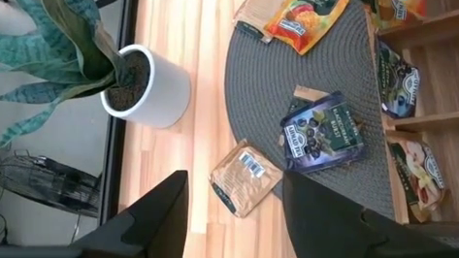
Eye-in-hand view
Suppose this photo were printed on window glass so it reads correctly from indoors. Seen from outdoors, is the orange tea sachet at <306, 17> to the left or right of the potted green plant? left
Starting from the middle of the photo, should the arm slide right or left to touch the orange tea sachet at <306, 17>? right
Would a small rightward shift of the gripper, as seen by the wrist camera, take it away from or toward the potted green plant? away from
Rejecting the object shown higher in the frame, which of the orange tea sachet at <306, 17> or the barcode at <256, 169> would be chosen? the barcode
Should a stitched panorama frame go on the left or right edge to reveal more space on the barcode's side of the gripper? right
